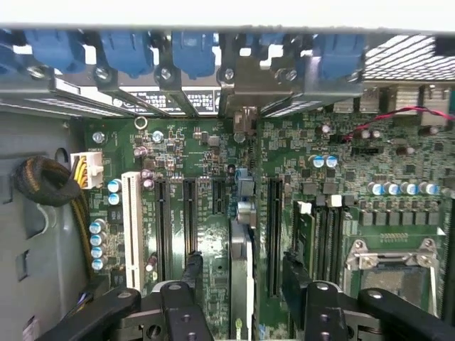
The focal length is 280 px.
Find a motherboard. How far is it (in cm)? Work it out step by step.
Position in the image: (359, 206)
Endpoints: (91, 231), (450, 220)
Size in the image = sqrt((450 - 91)^2 + (231 - 220)^2) = 359 px
True size: about 27.0 cm
Distance from the camera = focal length * true size / size in the image = 280 * 27.0 / 359 = 21.1 cm
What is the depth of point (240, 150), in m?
0.203
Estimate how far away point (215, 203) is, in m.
0.204
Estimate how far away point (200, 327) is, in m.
0.078
